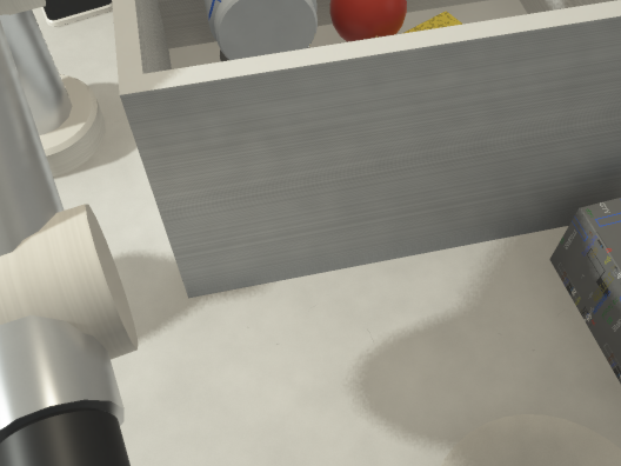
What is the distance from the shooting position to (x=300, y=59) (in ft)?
1.135

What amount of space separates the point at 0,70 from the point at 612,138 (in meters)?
0.386

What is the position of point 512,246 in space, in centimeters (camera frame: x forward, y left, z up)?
(54.1, -16.5, -1.1)

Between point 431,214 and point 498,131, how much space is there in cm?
9.0

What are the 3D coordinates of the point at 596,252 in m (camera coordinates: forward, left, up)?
(0.466, -0.201, -0.014)

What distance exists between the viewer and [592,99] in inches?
16.49

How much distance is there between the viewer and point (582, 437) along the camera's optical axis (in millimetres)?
443

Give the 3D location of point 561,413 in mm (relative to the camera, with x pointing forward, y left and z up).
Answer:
(465, -176, -127)

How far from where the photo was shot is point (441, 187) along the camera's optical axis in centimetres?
46.5

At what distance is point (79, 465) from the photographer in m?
0.256

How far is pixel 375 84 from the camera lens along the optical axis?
1.200ft

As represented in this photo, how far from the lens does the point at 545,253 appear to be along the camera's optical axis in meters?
0.538

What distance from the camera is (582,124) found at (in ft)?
1.439

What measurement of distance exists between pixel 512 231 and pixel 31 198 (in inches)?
14.82

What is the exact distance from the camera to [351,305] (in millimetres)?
513
